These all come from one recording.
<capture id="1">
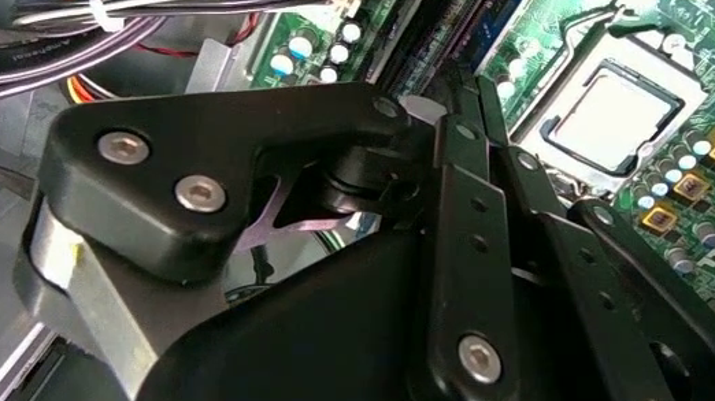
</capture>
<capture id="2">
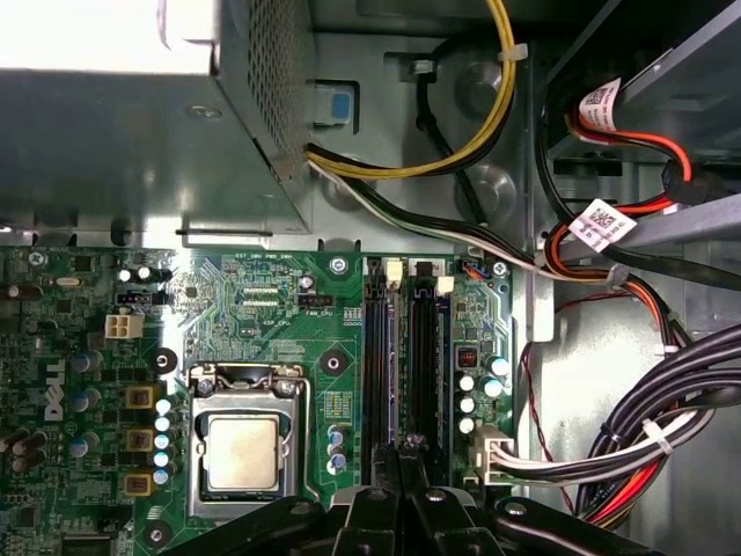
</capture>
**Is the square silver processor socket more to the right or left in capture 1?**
Right.

